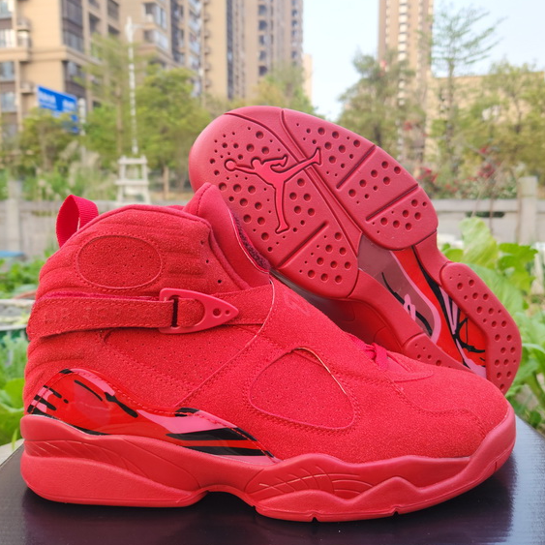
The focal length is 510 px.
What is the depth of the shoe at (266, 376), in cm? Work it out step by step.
Edge pixels: (24, 379), (515, 418)
Actual span across the line of sight ≈ 29.2 cm
Apparent span = sqrt((515 - 24)^2 + (418 - 379)^2) = 493 px
Depth = focal length * actual span / apparent span = 510 * 29.2 / 493 = 30.2 cm
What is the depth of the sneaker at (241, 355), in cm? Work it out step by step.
Edge pixels: (26, 377), (514, 414)
Actual span across the line of sight ≈ 29.0 cm
Apparent span = sqrt((514 - 26)^2 + (414 - 377)^2) = 489 px
Depth = focal length * actual span / apparent span = 510 * 29.0 / 489 = 30.2 cm
